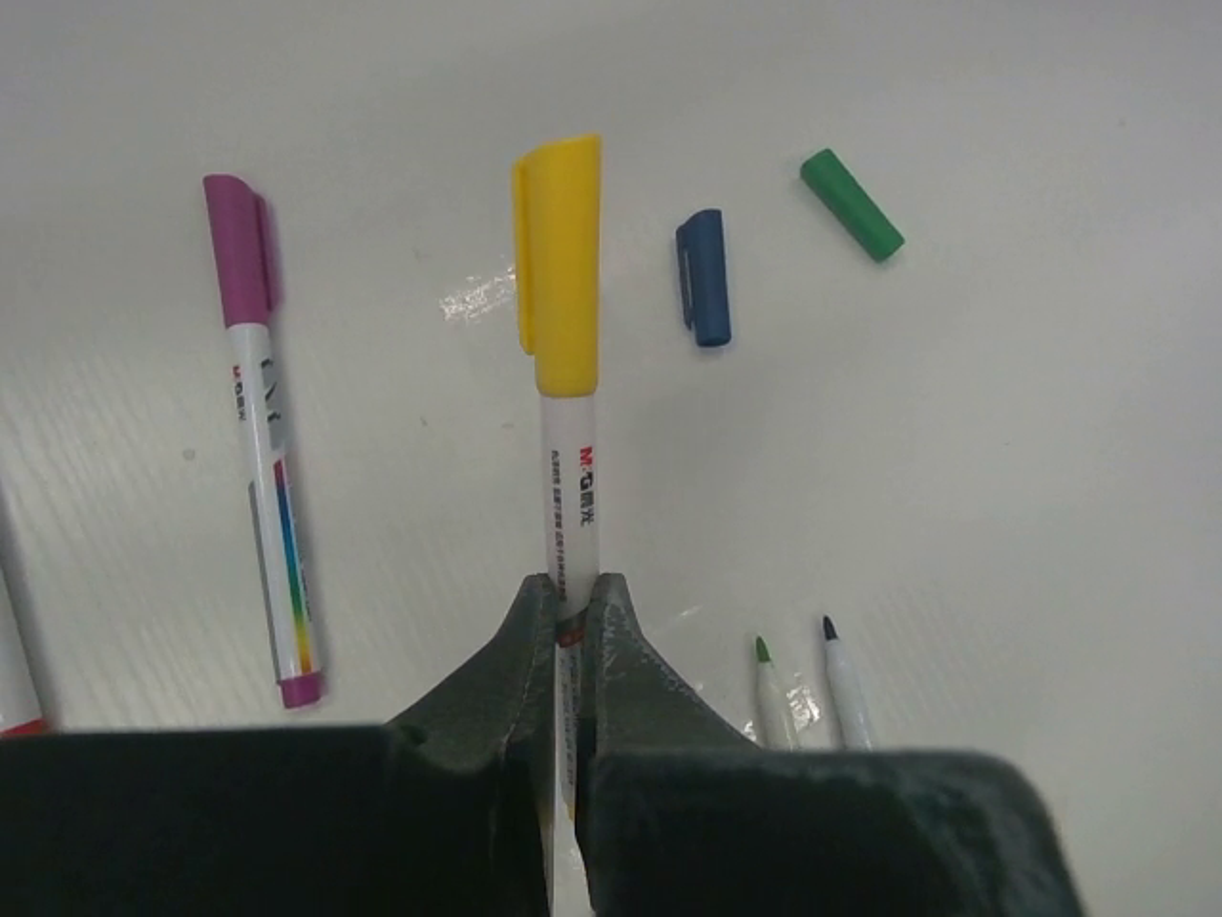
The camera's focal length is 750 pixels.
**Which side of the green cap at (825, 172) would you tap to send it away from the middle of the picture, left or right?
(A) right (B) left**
(B)

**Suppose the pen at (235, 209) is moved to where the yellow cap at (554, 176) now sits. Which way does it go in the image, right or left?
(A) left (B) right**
(B)

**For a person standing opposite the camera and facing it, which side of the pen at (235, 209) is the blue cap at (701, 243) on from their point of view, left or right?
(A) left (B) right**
(A)

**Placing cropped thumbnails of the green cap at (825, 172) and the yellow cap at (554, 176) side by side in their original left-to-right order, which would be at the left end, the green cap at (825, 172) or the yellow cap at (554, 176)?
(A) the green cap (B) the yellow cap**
(B)

